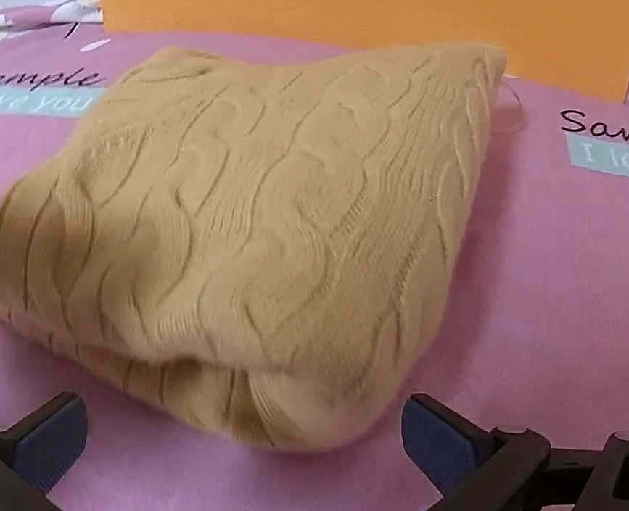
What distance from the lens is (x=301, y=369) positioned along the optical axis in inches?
6.03

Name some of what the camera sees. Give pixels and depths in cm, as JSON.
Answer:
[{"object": "sweater", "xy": [255, 240], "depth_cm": 17.7}]

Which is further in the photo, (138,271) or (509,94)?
(509,94)

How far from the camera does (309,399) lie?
164 millimetres

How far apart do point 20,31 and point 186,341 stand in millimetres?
611

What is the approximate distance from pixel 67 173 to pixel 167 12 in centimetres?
39.6

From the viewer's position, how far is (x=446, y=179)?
0.213m

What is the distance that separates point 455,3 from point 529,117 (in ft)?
0.430

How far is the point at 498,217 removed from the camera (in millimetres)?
329

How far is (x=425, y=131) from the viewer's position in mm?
223

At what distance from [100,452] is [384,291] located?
0.145m

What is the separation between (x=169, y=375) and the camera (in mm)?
220

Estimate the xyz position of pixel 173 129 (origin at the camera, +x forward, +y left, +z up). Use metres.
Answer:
(0.242, 0.064, 0.059)

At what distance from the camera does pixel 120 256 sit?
7.63 inches

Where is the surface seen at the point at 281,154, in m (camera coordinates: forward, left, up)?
(0.206, 0.012, 0.039)

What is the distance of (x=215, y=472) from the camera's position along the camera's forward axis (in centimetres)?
21.2

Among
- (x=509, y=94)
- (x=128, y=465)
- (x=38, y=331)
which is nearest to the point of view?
(x=128, y=465)

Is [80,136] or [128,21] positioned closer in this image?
[80,136]
